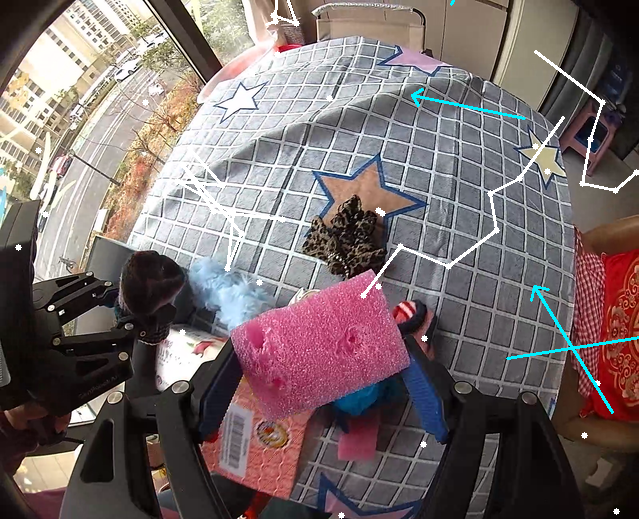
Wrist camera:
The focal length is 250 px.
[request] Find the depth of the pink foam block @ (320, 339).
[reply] 9.1 centimeters.
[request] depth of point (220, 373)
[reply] 7.6 centimeters.
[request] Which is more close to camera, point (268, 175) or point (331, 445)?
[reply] Point (331, 445).
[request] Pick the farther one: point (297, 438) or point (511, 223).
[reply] Point (511, 223).
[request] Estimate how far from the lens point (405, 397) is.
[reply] 24.5 centimeters.
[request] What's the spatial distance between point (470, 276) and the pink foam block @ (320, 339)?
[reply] 25.0 centimeters.
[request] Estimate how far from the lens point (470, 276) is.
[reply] 26.1 centimeters.
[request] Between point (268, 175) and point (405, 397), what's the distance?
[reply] 35.5 centimeters.
